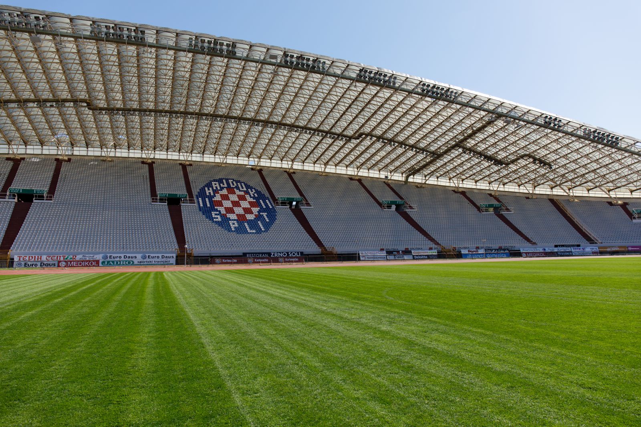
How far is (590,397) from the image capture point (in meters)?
3.54

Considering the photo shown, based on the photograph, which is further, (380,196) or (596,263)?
(380,196)

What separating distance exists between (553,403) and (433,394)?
1.14m

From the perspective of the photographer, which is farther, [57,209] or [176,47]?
[57,209]

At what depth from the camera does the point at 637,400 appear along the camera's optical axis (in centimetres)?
346

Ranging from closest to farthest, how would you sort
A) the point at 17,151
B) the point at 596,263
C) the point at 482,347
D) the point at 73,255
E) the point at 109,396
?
the point at 109,396 → the point at 482,347 → the point at 596,263 → the point at 73,255 → the point at 17,151

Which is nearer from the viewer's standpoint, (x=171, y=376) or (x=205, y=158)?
(x=171, y=376)

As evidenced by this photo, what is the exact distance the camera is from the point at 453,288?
12.4m

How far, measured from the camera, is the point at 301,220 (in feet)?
159

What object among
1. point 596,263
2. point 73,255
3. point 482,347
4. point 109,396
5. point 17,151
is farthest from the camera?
point 17,151

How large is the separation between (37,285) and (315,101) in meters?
30.8

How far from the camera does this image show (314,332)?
6387 mm

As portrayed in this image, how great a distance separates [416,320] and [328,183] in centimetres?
5063

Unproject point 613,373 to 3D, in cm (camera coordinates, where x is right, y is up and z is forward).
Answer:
(349, -191, 414)

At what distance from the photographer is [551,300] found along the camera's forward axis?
9.17 meters

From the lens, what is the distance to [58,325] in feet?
23.7

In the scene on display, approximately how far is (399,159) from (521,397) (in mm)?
54540

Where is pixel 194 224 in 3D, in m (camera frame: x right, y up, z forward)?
(-15.54, -1.33, 42.72)

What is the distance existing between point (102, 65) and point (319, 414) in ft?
120

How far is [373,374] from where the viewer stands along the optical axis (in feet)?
14.1

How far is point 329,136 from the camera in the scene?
1864 inches

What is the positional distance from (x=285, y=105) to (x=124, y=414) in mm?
39277

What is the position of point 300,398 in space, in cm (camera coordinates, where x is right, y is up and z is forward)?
(-21, -196, 369)
